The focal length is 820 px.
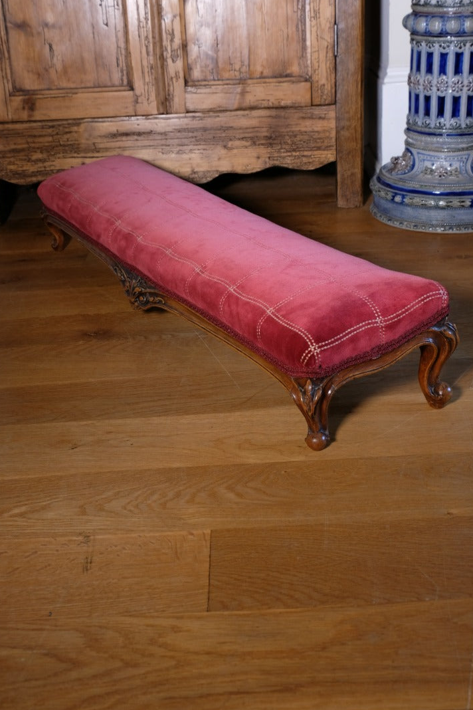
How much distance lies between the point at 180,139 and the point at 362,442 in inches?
69.8

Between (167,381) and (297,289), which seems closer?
(297,289)

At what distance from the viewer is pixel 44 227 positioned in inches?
125

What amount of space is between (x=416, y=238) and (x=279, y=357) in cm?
142

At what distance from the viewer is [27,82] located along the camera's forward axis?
3.02 m

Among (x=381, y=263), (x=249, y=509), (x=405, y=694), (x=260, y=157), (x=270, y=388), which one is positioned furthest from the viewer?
(x=260, y=157)

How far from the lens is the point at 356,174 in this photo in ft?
10.3

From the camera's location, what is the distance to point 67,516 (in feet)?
5.00

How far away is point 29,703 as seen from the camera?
1.14 metres

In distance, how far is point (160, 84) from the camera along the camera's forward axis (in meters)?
3.01

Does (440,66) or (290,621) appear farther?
(440,66)

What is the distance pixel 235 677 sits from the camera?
45.6 inches

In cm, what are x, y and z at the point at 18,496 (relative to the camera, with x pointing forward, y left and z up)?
(159, 42, -27)

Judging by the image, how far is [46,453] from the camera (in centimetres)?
173

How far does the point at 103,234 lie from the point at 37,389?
0.54 meters

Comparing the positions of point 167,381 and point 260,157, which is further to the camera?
point 260,157

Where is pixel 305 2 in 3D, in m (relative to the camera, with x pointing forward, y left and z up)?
(2.92, -0.25, 1.27)

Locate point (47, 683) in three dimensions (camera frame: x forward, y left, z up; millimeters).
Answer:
(1166, 267, -465)

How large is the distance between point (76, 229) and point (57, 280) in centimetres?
21

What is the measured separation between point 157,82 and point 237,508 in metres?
1.99

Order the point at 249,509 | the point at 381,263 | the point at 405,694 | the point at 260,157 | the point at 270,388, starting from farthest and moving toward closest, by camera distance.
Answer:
1. the point at 260,157
2. the point at 381,263
3. the point at 270,388
4. the point at 249,509
5. the point at 405,694

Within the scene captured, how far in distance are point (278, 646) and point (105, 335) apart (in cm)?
123

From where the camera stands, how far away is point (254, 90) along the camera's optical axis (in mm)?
3025
